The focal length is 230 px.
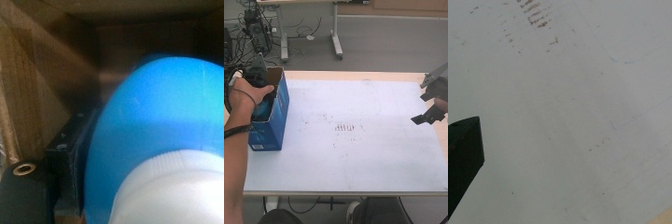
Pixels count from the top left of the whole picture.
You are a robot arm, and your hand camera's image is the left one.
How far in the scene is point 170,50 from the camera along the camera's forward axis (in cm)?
21.0

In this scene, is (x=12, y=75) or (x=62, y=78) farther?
(x=62, y=78)

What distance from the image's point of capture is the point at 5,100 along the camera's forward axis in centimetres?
6.9

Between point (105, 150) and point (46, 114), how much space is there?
0.085ft

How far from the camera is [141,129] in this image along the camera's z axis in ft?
0.218

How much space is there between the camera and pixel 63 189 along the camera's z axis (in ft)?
0.240

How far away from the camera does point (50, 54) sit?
103 mm

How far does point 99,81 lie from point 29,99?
13.9 cm

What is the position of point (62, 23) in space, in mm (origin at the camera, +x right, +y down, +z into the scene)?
(-24, -44, 115)

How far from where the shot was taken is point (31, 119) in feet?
0.278

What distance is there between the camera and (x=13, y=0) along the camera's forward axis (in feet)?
0.243

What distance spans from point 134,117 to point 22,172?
3.6 cm

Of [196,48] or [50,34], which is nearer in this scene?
[50,34]

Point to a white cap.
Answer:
[194, 193]

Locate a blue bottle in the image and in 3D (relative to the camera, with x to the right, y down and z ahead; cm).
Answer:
(178, 121), at (1.9, 0.3, 6.4)

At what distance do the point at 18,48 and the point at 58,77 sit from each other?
3.6 cm

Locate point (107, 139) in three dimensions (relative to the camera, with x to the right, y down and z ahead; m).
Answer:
(-0.001, 0.009, 0.072)

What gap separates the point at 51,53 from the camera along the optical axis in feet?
0.340

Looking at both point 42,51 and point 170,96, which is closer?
point 170,96
